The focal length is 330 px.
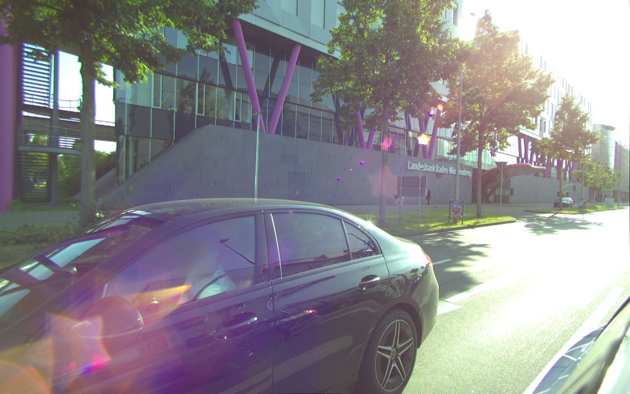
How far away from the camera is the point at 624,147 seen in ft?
178

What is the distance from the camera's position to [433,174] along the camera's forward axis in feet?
121

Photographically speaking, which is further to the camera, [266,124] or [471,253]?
[266,124]

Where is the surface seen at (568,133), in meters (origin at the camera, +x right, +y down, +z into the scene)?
(24.69, -5.55, 31.24)

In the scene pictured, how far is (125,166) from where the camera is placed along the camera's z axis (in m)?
22.6

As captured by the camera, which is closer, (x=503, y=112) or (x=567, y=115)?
(x=503, y=112)

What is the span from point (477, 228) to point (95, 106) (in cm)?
1483

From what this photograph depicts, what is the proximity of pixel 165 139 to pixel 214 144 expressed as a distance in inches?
131

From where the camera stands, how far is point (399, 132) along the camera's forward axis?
115ft

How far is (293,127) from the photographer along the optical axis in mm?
26338

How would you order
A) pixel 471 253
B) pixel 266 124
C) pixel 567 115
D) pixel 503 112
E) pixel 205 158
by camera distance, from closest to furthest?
pixel 471 253 < pixel 503 112 < pixel 205 158 < pixel 266 124 < pixel 567 115

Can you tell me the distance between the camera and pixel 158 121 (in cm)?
2021

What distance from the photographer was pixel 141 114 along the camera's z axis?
19.6 m

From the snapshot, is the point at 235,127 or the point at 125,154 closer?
the point at 235,127

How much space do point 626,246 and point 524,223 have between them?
771cm

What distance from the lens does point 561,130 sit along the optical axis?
103 feet

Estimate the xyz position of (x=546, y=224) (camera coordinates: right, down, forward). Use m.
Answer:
(12.43, 1.56, 17.17)

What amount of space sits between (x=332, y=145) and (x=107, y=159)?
876 inches

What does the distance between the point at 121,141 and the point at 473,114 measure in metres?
21.4

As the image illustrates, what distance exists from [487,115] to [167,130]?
19096mm

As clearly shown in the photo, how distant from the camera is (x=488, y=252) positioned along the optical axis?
8.57 meters

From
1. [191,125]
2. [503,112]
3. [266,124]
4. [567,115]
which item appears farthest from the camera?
[567,115]

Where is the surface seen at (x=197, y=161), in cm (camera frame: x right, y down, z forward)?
(-678, -180, 1940)
